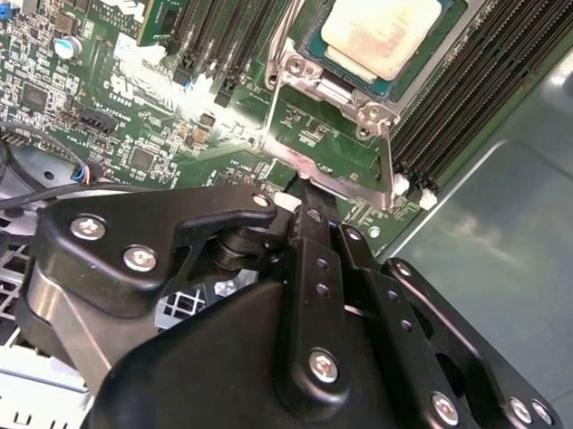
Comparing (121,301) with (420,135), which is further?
(420,135)

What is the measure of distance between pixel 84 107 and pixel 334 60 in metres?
0.128

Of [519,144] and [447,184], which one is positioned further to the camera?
[447,184]

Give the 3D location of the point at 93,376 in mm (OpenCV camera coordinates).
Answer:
(-34, 29, 63)

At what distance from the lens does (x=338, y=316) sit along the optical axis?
0.077 meters

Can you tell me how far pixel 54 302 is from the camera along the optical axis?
69 millimetres

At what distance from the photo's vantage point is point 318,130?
0.194 m

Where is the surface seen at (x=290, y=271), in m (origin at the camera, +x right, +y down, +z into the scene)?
(0.001, 0.014, 0.091)

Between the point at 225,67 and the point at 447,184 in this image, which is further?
the point at 447,184

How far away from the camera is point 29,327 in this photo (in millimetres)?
77

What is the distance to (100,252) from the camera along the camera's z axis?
0.216 ft

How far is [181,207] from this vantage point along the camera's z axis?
0.092 metres

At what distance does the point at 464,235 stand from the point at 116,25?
0.200 meters

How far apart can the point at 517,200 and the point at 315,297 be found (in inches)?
5.50

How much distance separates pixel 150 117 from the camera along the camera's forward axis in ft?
0.614

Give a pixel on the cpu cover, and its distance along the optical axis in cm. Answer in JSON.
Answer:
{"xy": [289, 51], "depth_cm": 16.6}

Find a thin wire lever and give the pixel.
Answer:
(390, 156)

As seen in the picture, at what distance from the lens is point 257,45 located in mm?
168

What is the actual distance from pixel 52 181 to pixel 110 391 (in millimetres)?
214
